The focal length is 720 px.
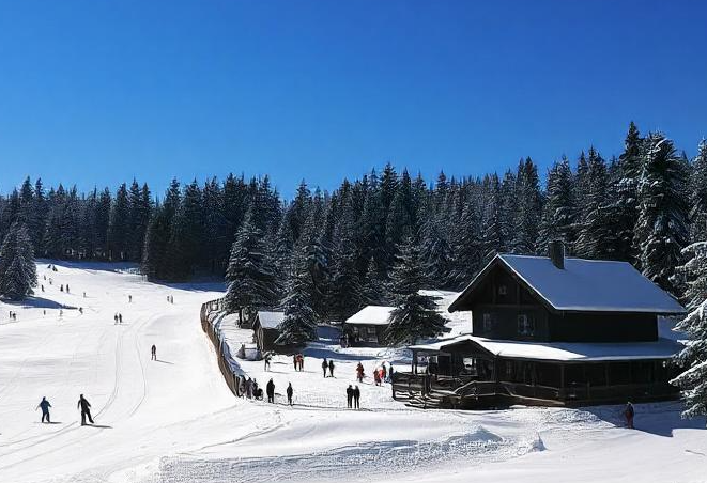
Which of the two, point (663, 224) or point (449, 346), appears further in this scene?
point (663, 224)

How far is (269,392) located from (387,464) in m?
10.7

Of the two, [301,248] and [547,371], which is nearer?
[547,371]

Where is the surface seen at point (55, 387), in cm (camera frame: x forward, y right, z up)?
(4043, -1755, -862)

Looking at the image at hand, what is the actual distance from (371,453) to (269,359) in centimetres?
2471

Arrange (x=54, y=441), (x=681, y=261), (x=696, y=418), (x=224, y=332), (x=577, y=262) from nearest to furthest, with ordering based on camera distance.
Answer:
(x=54, y=441), (x=696, y=418), (x=577, y=262), (x=681, y=261), (x=224, y=332)

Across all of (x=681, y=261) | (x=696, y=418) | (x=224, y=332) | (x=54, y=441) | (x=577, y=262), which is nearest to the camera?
(x=54, y=441)

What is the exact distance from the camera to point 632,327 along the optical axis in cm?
4133

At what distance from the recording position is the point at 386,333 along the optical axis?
55764 millimetres

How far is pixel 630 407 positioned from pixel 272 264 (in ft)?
152

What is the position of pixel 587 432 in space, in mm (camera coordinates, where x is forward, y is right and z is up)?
(30924, 9359, -7767)

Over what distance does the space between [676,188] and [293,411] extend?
129 ft

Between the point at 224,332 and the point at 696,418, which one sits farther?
the point at 224,332

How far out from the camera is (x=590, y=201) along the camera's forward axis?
2662 inches

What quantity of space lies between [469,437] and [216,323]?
44057mm

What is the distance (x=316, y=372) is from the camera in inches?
1788

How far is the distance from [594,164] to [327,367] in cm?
4642

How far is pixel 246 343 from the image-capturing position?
59386 mm

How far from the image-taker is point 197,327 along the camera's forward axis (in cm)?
6357

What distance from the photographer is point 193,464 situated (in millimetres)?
21301

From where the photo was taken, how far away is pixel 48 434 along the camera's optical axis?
2974cm

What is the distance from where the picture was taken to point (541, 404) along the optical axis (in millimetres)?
34943

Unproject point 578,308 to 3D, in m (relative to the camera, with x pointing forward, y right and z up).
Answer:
(38.45, 11.23, -3.39)
